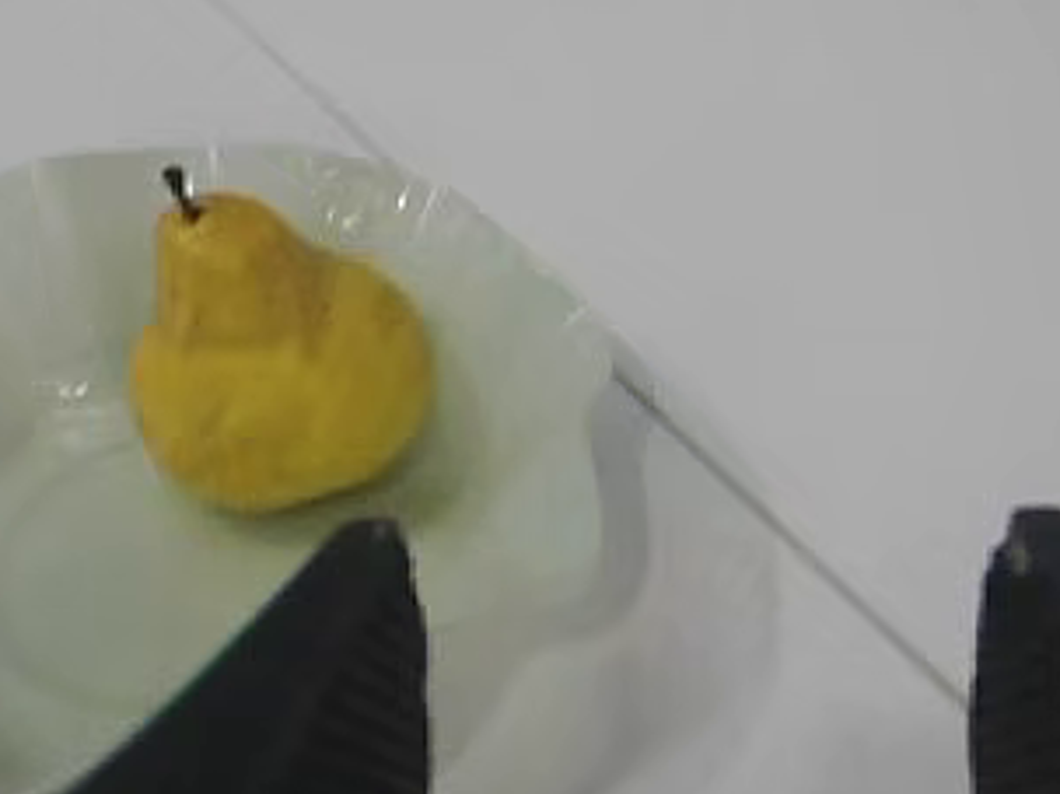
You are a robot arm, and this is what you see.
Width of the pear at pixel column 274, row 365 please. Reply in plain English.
A gripper closing on the pear at pixel column 274, row 365 needs an opening of about 72 mm.
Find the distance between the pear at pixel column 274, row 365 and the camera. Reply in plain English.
The distance between the lens and the pear at pixel column 274, row 365 is 419 mm.
